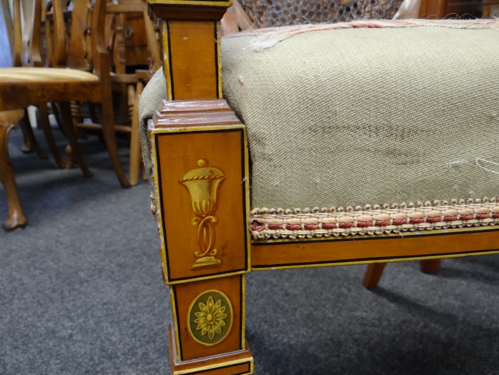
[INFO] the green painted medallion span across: 2.8 centimetres.
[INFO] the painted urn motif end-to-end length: 6.2 centimetres.
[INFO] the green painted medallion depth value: 34.2 centimetres.
